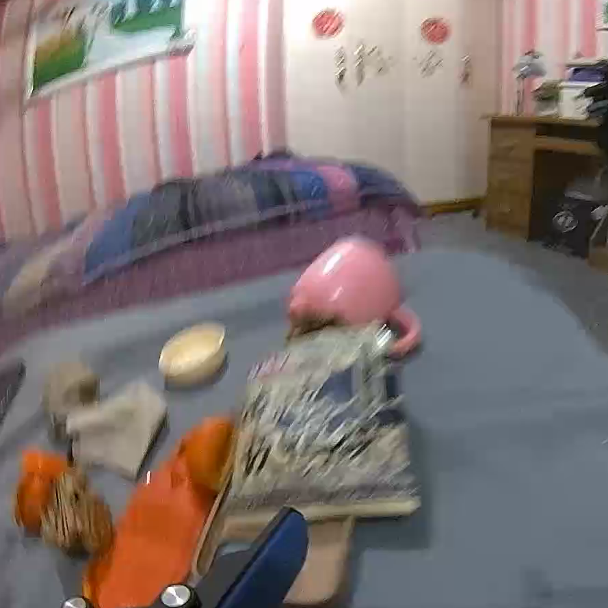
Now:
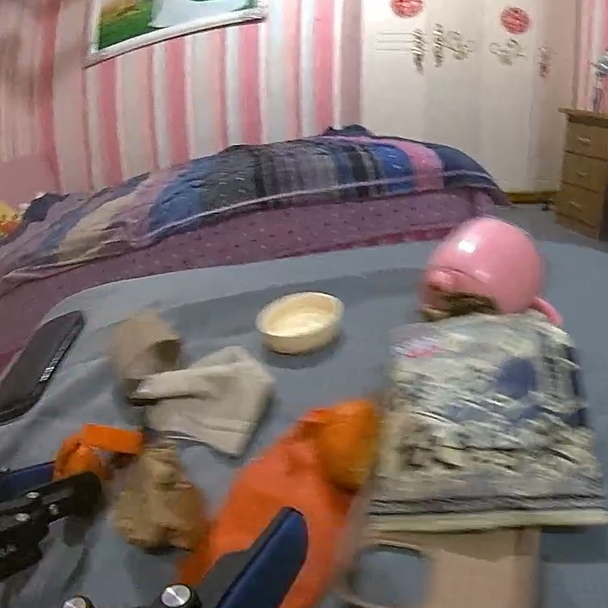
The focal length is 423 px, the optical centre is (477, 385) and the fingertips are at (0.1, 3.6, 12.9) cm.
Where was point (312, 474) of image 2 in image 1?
[187, 485]
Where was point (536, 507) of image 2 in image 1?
[346, 499]
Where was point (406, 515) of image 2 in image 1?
[246, 513]
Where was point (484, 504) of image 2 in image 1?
[303, 500]
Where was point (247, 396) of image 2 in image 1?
[144, 424]
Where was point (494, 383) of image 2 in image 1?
[320, 392]
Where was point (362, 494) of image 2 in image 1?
[220, 499]
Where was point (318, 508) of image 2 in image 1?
[189, 512]
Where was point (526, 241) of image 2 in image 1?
[381, 259]
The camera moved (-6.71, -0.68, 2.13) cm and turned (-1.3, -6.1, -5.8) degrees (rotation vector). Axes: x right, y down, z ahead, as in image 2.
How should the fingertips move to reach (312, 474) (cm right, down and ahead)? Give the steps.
Same point in image 1: (187, 485)
Lens distortion: too large to triangulate
Depth ≈ 18.3 cm
Right of the camera ≈ -7.7 cm
Down from the camera ≈ 4.2 cm
From the fingertips = (right, down, depth) − fingertips = (-7.7, 4.2, 18.3) − (0.1, 3.6, 12.9) = (-7.8, 0.6, 5.4) cm
Is that point where the fingertips would close? no
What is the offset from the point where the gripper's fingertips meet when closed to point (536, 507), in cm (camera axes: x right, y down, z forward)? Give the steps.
Same point in image 1: (346, 499)
Lens distortion: too large to triangulate
Depth ≈ 16.4 cm
Right of the camera ≈ 2.4 cm
Down from the camera ≈ 4.9 cm
From the fingertips = (right, down, depth) − fingertips = (2.4, 4.9, 16.4) − (0.1, 3.6, 12.9) = (2.3, 1.3, 3.5) cm
Is that point where the fingertips would close? no
